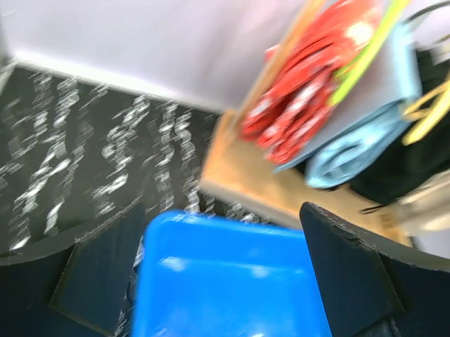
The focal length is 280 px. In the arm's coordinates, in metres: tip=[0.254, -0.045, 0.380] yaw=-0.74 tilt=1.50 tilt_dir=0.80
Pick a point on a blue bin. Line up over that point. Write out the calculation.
Blue bin: pixel (219, 276)
Spot straight below the gripper: (144, 296)
Gap right in the picture ~ 0.145 m
Gap up in the picture ~ 0.068 m
Picture right, in the arm's axes = (cos(yaw), sin(yaw)) = (cos(-0.74), sin(-0.74)) = (0.738, -0.674)
Picture up, in the arm's axes = (-sin(yaw), cos(yaw)) = (0.674, 0.738)
Move = gap right * picture right + gap up * picture up = 0.145 * (0.738, -0.674) + 0.068 * (0.674, 0.738) = (0.153, -0.048) m
New position = tip + move = (0.254, -0.045) + (0.153, -0.048) = (0.407, -0.093) m
Distance to move = sqrt(0.153**2 + (-0.048)**2) = 0.160 m
Lined up to begin with (within 0.02 m)? 0.160 >= 0.02, so no
